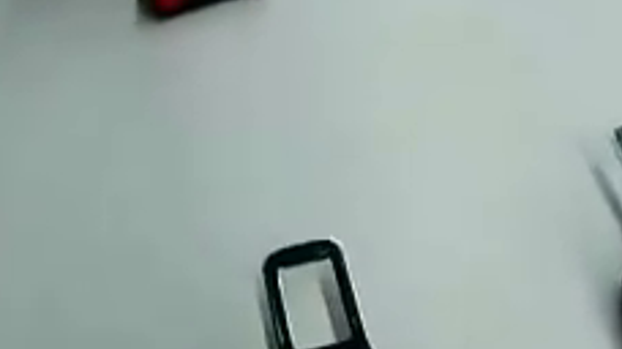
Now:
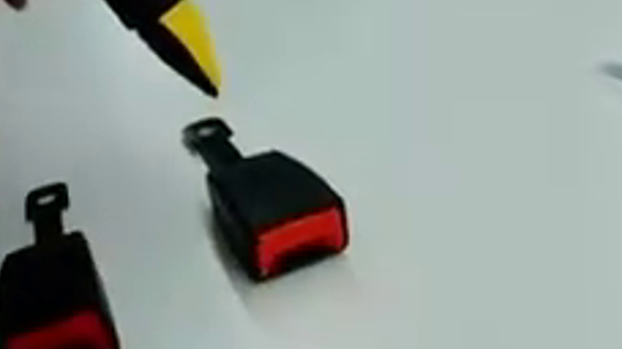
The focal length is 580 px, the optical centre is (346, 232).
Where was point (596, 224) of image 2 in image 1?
out of view
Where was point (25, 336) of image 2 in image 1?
out of view
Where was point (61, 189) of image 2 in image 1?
out of view
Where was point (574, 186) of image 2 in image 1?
out of view
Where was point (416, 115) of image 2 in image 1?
out of view
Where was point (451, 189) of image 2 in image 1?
out of view
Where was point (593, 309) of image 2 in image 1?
out of view
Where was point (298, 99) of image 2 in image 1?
out of view
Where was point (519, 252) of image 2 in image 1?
out of view
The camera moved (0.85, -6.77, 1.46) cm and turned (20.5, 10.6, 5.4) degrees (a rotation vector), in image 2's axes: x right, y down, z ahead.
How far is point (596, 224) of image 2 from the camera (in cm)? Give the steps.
In image 1: out of view, so can't triangulate
Depth ≈ 29.0 cm
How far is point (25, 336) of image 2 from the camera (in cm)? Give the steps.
In image 1: out of view, so can't triangulate
Depth ≈ 19.6 cm
